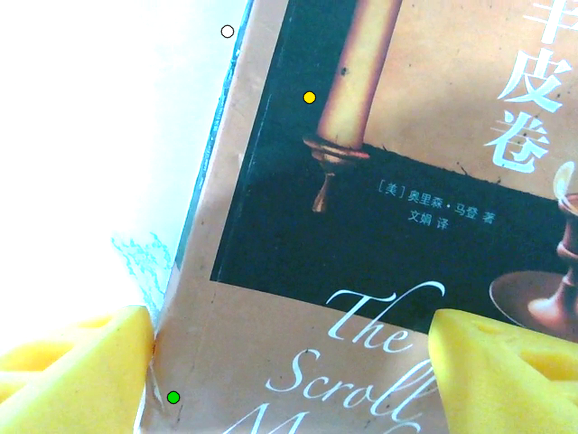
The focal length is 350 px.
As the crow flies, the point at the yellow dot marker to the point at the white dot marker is 3 centimetres.
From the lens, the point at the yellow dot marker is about 9 centimetres away.
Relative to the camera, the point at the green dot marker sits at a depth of 10 centimetres.
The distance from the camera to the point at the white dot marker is 9 centimetres.
